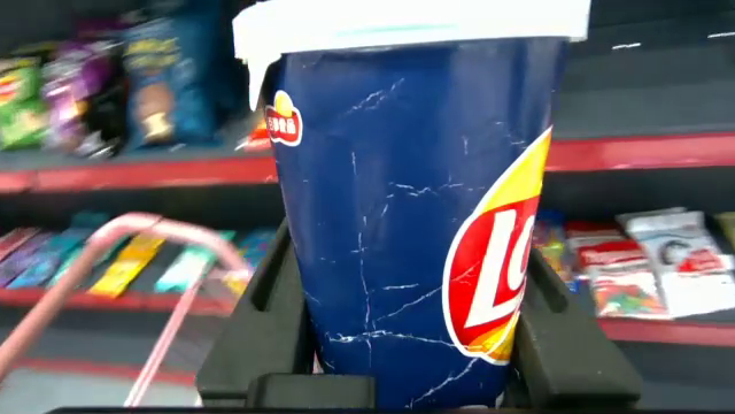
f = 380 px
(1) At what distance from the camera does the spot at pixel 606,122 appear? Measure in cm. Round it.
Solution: Close to 50 cm.
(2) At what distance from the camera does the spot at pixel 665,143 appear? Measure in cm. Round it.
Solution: Close to 46 cm.
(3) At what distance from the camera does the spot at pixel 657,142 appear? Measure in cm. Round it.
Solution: Close to 46 cm.
